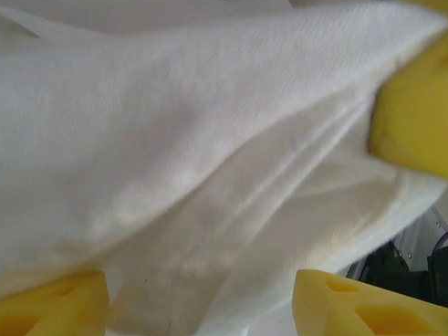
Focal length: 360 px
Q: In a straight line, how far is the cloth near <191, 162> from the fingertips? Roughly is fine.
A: I'd put it at 4 cm.
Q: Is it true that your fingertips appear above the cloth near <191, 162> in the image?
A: No.
